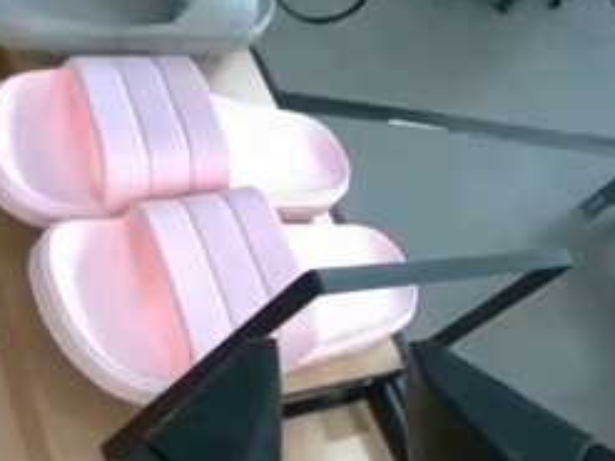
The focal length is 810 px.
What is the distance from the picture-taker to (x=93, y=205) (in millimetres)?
411

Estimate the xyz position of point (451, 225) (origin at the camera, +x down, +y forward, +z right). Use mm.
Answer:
(-15, 2434, 427)

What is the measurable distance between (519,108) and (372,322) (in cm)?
290.1

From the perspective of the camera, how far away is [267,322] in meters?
0.33

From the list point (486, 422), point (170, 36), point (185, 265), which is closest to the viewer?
point (486, 422)

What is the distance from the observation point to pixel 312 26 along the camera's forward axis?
2639 mm

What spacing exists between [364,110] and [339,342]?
6.874ft

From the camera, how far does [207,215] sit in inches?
16.14

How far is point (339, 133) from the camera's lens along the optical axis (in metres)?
2.36

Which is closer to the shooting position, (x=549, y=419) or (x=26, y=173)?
(x=549, y=419)

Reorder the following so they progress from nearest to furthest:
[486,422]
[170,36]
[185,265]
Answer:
[486,422] → [185,265] → [170,36]

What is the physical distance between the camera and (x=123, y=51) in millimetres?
499

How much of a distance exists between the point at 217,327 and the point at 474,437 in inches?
12.07

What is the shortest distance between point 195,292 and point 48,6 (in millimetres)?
202

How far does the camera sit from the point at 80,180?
0.42 m

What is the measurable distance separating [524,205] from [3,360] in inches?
99.93

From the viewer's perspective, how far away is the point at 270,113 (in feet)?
1.78

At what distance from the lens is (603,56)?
4.28 m

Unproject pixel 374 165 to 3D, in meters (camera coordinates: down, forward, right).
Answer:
(-0.188, 2.370, 0.192)

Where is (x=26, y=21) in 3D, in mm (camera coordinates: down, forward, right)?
(-116, 447, -157)

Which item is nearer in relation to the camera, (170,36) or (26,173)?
(26,173)

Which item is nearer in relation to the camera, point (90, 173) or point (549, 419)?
point (549, 419)

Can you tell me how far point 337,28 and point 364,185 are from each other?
2.308ft
